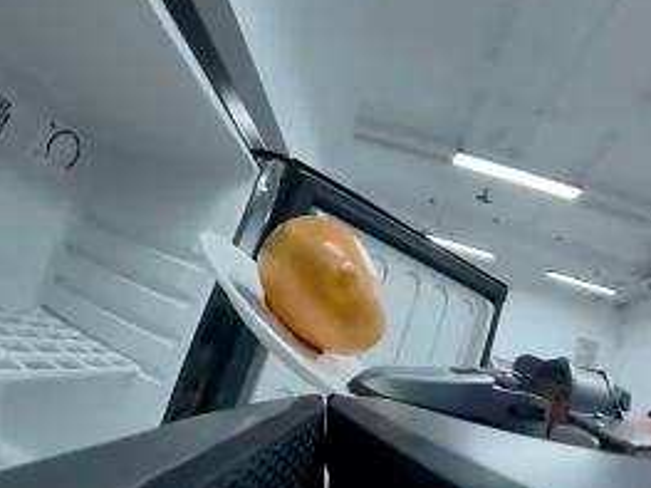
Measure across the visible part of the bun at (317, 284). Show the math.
Actual size ≈ 6.9 cm
Opposite edges: (261, 284), (382, 284)
Size in pixels = 382 − 261 = 121 px
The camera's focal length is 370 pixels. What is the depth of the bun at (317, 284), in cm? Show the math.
Depth = focal length × actual size ÷ size in pixels = 370 × 6.9 ÷ 121 = 21.1 cm
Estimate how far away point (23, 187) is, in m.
0.335
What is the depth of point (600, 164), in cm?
351.7
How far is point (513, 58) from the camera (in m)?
2.864
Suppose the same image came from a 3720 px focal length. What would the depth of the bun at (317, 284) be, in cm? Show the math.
Depth = focal length × actual size ÷ size in pixels = 3720 × 6.9 ÷ 121 = 212.1 cm
